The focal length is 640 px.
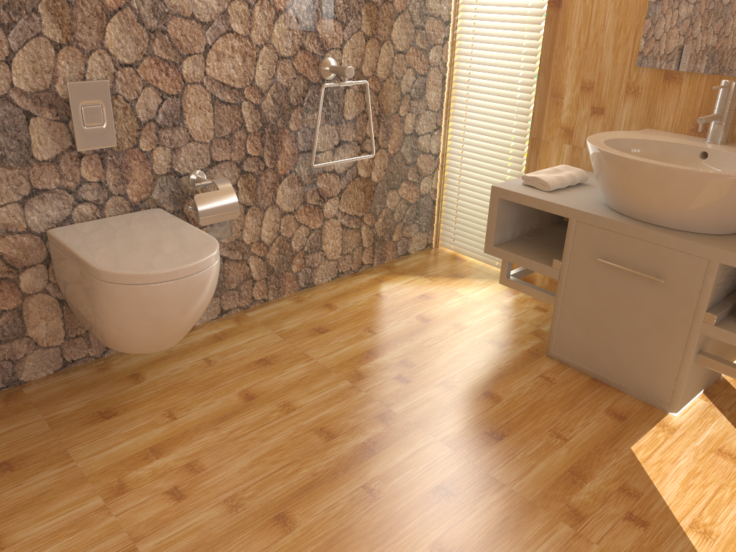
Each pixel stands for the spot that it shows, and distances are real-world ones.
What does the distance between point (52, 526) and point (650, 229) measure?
182 centimetres

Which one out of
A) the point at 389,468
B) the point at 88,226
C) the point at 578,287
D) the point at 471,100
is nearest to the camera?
the point at 389,468

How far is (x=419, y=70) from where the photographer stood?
2.79m

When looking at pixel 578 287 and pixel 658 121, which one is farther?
pixel 658 121

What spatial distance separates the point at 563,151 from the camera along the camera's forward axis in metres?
2.63

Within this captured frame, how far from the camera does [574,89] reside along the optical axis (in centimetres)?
253

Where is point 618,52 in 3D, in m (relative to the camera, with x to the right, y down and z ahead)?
(0.93, -0.83, 2.36)

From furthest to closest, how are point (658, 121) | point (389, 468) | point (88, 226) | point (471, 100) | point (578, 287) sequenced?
point (471, 100)
point (658, 121)
point (578, 287)
point (88, 226)
point (389, 468)

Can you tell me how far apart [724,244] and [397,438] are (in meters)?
1.10

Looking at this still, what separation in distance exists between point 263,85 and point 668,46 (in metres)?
1.43

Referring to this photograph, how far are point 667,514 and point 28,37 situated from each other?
2.12 metres

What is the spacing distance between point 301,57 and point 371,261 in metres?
1.01

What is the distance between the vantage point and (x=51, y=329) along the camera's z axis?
2042mm

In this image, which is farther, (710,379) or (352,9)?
(352,9)

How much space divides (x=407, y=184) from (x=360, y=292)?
0.58 m

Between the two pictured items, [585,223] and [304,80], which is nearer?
[585,223]

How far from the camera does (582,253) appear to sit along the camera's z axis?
2.12m

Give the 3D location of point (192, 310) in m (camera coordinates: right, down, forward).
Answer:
(-0.50, 0.10, 1.83)

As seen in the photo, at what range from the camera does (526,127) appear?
273 cm

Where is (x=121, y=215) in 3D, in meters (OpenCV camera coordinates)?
(-0.80, -0.20, 2.07)

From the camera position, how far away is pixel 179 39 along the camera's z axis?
2022 mm

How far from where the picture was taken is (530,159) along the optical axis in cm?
276

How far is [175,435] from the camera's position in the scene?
6.10 feet
